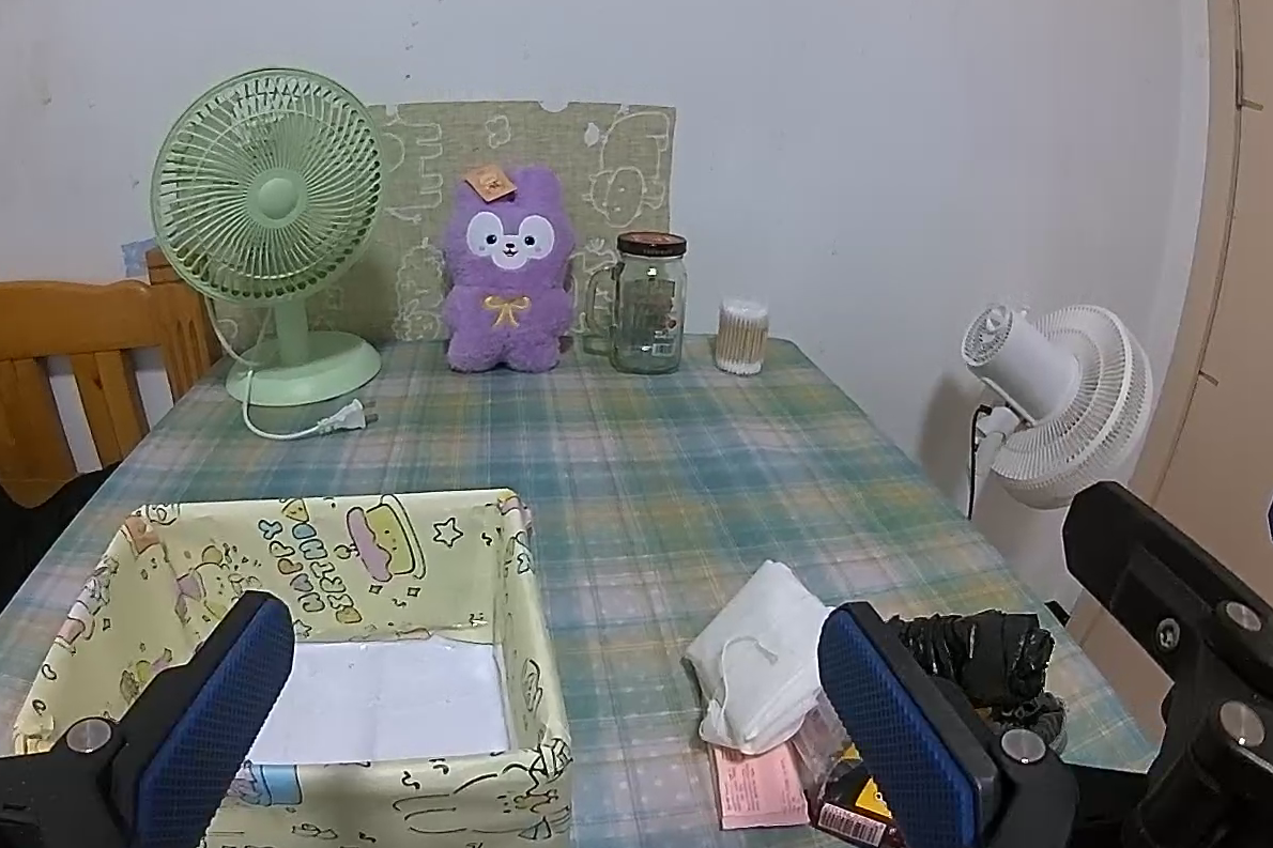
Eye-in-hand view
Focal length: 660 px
In image coordinates, is the green desk fan located right or left of the purple plush toy?

Left

Estimate the width of the purple plush toy: is it below 0.07 m? True or false?

False

In terms of distance from the camera, is the purple plush toy closer or farther than the yellow cartoon-print storage box at <365, 564>?

Farther

Camera-relative depth: does the green desk fan move closer or farther to get to the yellow cartoon-print storage box at <365, 564>?

Closer

In this photo, would you say the yellow cartoon-print storage box at <365, 564> is down or up from the green desk fan?

Down

The purple plush toy doesn't move. Which direction in the frame, up or down, does the yellow cartoon-print storage box at <365, 564> have to travel to reach it?

Up

